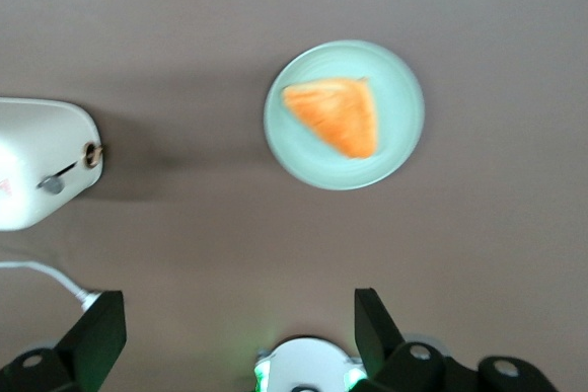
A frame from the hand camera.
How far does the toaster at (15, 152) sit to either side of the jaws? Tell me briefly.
Roughly 28.0 cm to the left.

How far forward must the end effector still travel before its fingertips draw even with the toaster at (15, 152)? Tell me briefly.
29.1 cm more.

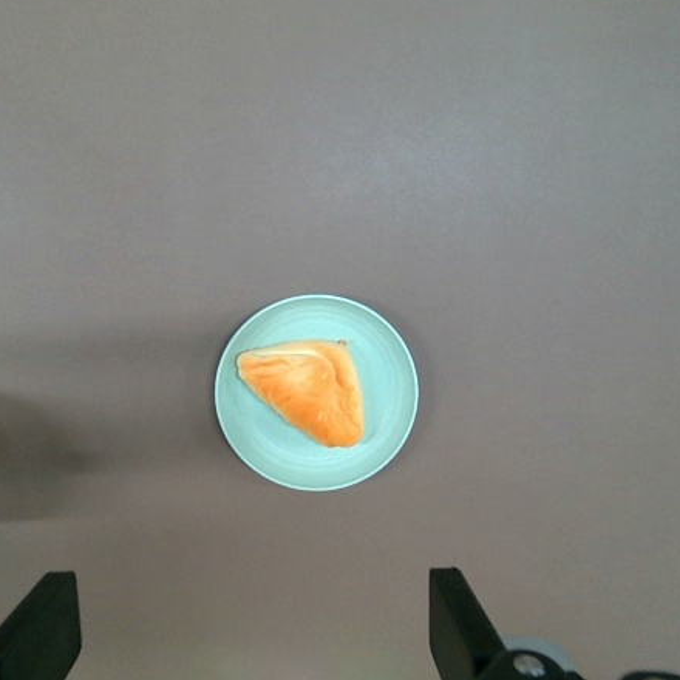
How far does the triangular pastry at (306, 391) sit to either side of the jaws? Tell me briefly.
Roughly 1.6 cm to the right.

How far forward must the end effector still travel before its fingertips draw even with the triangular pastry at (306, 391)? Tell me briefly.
40.8 cm more.

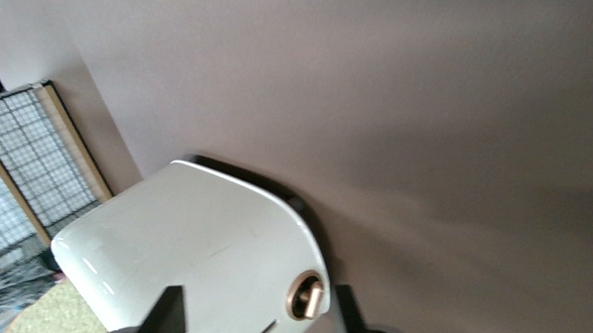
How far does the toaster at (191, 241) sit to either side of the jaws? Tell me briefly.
Roughly 6.0 cm to the left.

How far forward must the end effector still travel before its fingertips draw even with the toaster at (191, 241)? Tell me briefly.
12.4 cm more.

